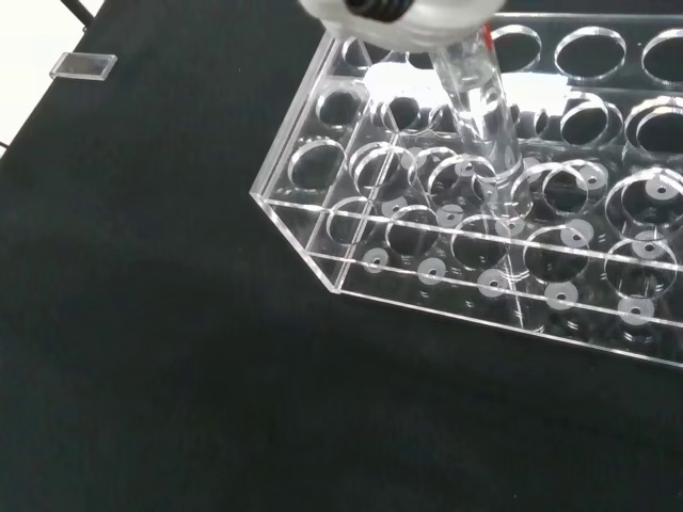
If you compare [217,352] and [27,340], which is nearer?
[217,352]

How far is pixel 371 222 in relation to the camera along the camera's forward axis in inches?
10.68

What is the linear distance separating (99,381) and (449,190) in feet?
0.56

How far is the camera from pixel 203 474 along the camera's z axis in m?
0.25

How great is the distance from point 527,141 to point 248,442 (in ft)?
0.53

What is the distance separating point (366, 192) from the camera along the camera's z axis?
269 millimetres

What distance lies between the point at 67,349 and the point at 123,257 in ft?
0.16

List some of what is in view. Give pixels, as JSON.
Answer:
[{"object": "clear plastic test tube rack", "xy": [502, 203]}]

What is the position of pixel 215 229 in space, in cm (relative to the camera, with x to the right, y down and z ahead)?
(-6.1, -1.3, 30.4)

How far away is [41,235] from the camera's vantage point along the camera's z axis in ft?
1.12

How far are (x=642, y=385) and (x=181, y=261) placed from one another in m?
0.20

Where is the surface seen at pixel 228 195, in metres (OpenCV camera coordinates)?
(-0.056, -0.029, 0.312)

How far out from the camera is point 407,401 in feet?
0.77

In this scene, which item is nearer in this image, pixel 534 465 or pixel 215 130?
pixel 534 465

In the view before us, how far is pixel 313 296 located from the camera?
269 millimetres

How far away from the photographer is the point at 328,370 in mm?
251

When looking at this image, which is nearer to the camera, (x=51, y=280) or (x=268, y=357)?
(x=268, y=357)

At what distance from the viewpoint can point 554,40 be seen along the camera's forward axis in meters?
0.21
